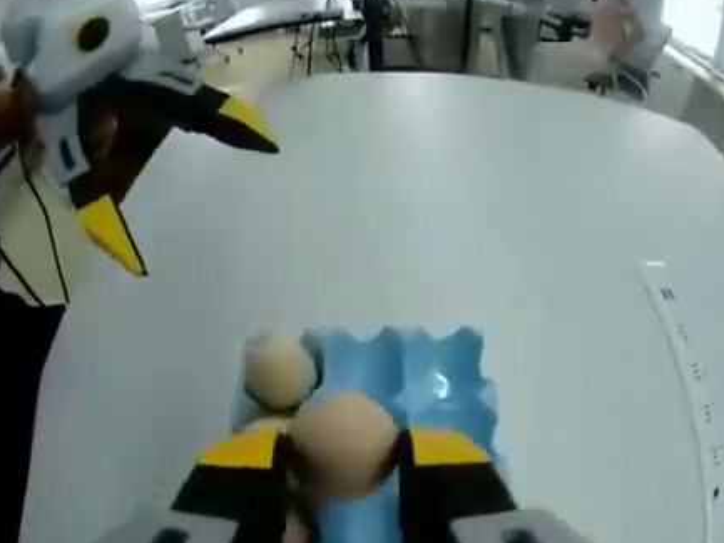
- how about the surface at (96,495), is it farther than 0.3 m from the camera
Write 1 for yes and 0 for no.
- 0
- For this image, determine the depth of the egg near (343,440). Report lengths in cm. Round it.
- The egg near (343,440) sits about 9 cm away.
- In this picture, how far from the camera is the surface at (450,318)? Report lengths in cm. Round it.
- The depth is 25 cm.
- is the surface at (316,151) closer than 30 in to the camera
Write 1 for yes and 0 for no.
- 1
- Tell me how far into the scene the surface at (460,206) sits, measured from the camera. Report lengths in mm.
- Looks like 329 mm.
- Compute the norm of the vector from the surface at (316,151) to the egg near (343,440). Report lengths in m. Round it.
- Roughly 0.36 m in a straight line.
